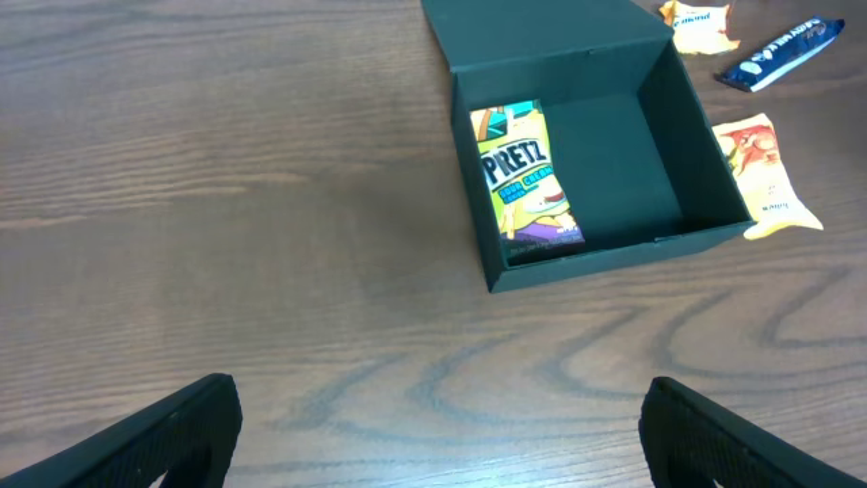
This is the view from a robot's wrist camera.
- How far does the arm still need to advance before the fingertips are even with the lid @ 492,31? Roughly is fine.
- Approx. 38 cm.
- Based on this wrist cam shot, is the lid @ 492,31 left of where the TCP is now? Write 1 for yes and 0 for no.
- 0
